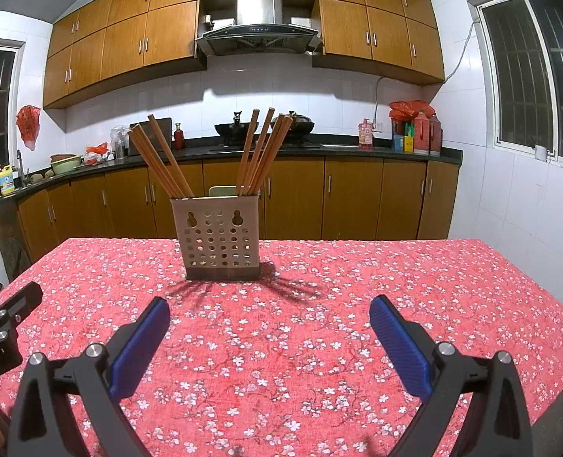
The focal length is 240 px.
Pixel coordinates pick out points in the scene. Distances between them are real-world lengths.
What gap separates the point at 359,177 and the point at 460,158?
95.7cm

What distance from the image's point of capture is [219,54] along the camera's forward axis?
1.57 metres

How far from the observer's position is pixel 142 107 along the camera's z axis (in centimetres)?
169.3

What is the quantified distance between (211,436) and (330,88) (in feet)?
7.21

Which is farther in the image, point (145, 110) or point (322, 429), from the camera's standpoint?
point (145, 110)

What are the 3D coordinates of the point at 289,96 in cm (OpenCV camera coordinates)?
(7.2, -109.6, 179.9)

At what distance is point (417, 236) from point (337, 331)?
175.8 centimetres

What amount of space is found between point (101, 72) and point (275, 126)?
79.52 inches

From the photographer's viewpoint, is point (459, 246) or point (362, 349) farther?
point (459, 246)

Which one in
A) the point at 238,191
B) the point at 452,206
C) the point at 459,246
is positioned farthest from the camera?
the point at 452,206

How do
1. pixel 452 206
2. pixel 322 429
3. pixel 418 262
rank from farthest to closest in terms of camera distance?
1. pixel 452 206
2. pixel 418 262
3. pixel 322 429

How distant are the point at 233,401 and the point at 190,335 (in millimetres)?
110

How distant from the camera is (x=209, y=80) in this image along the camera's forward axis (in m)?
1.69

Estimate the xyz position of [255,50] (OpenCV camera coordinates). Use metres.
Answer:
(-0.187, -1.428, 1.552)

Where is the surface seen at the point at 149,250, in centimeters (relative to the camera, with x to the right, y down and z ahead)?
(-28.7, 4.8, 47.3)

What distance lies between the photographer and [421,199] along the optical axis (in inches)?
63.10

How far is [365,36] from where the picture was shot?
1.32 meters

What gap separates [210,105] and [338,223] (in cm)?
139.4

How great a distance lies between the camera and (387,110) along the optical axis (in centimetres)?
188.1

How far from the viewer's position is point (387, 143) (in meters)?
1.98

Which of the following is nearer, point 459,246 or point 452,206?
point 459,246

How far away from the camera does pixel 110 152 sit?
172.8 cm

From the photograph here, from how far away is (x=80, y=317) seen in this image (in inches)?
10.07
